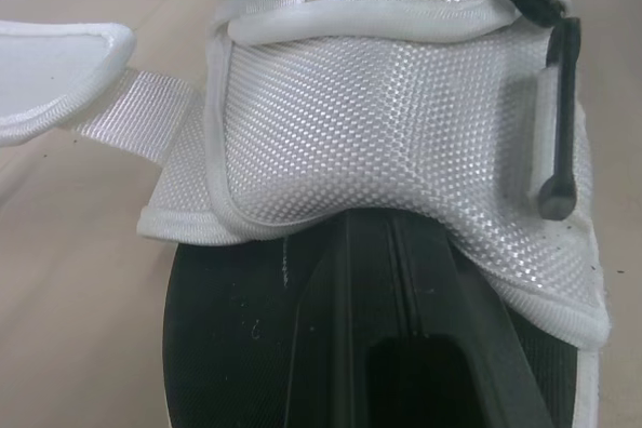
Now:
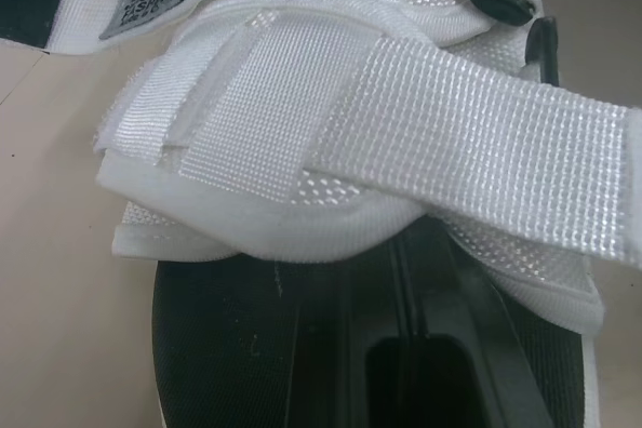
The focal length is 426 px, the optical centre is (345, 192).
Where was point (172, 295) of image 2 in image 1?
[188, 277]
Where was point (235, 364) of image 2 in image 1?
[235, 349]
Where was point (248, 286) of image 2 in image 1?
[257, 277]
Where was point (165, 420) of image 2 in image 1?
[168, 395]
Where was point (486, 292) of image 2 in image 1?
on the gripper
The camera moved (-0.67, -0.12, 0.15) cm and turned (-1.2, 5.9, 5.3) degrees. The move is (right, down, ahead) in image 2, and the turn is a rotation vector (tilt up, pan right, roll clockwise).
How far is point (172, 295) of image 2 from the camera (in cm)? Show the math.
Same point in image 1: (188, 277)
Lens distortion: small
With the camera's turn undone = (188, 277) rotated by (1.2, -5.9, -5.3) degrees = (146, 288)
Shift in x = 146 - 172 = -26 px
Pixels from centre = 146 - 345 = -199 px
Depth = (focal length · move right - pixels from centre · move ahead) / shift = (426 · (-0.67) - (-199) · 0.15) / (-26) = (-285.42 - (-29.85)) / (-26) = -255.57 / (-26) = 9.8 cm
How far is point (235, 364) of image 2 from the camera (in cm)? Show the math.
Same point in image 1: (235, 349)
Lens distortion: small
With the camera's turn undone = (235, 349) rotated by (1.2, -5.9, -5.3) degrees = (203, 355)
Shift in x = 203 - 235 = -32 px
Pixels from centre = 203 - 345 = -142 px
Depth = (focal length · move right - pixels from centre · move ahead) / shift = (426 · (-0.67) - (-142) · 0.15) / (-32) = (-285.42 - (-21.3)) / (-32) = -264.12 / (-32) = 8.3 cm
